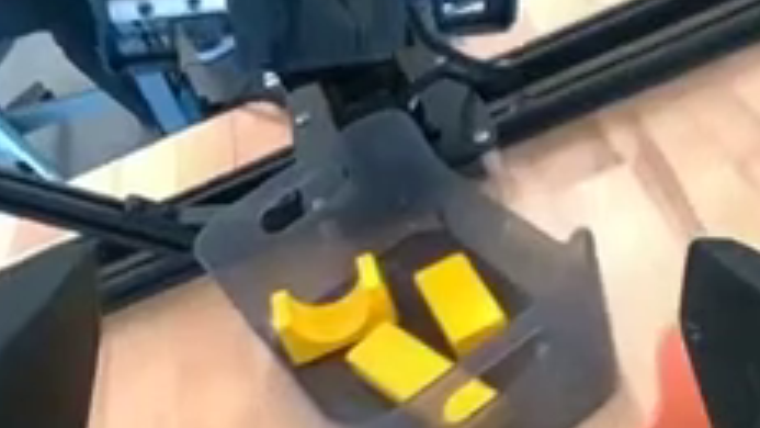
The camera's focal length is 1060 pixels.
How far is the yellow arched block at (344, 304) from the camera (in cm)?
55.7
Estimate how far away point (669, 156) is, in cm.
58.8
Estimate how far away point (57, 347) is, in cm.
9.0
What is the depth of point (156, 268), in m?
0.675
